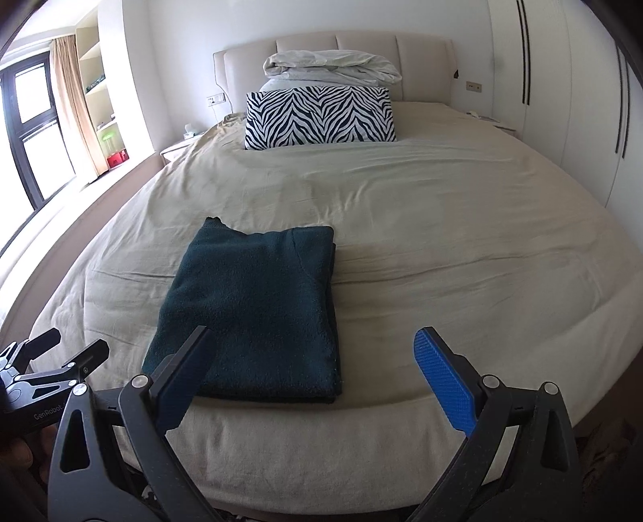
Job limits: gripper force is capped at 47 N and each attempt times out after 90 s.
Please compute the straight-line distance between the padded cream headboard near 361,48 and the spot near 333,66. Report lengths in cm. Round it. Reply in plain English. About 86 cm.
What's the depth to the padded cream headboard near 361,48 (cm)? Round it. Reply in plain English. The depth is 132 cm.
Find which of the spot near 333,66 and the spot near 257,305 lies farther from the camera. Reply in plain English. The spot near 333,66, by depth.
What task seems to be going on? A dark teal piece of fabric seems to be getting folded on a bed.
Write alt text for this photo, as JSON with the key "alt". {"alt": "Gripper jaws over a beige bed with a folded dark teal cloth and a zebra-striped cushion near the headboard"}
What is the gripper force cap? The gripper force is capped at 47 N.
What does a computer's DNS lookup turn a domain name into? An IP address
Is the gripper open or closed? Wide open
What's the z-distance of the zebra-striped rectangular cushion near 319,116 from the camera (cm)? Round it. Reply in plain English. The camera is 84 cm from the zebra-striped rectangular cushion near 319,116.
